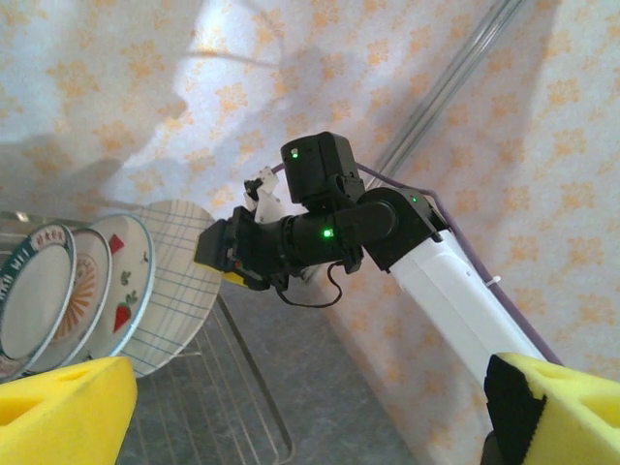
1. How far is pixel (x=16, y=186) from where the picture was taken, in m? Number only.
0.543
2. Hey, which is nearer the camera, pixel (x=432, y=247) or pixel (x=412, y=408)?
pixel (x=432, y=247)
3. Pixel (x=23, y=28) is how far from the camera, in m? Number only.
0.434
4. How far away does pixel (x=307, y=381) sit from the point where this was shot, in m? Number only.
0.713
5. Work out whether pixel (x=186, y=364) or pixel (x=105, y=328) is the more distant one.
pixel (x=186, y=364)
6. Tell me the distance between pixel (x=105, y=328) and pixel (x=23, y=28). Measure in m. Number only.
0.359
